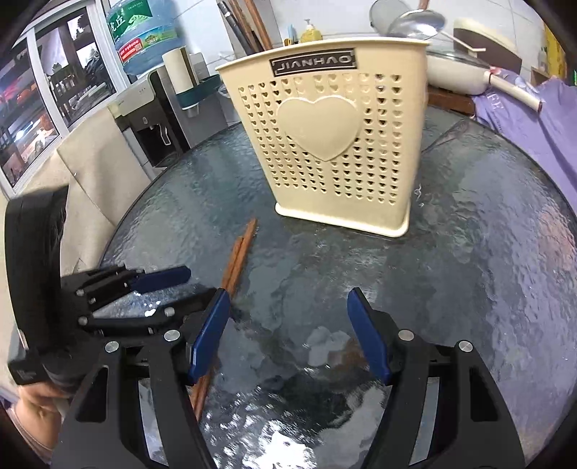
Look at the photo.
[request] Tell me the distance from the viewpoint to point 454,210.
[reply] 182 mm
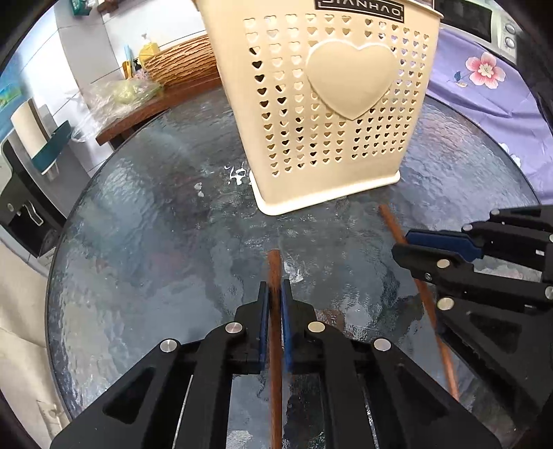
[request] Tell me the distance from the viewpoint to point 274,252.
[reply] 146 mm
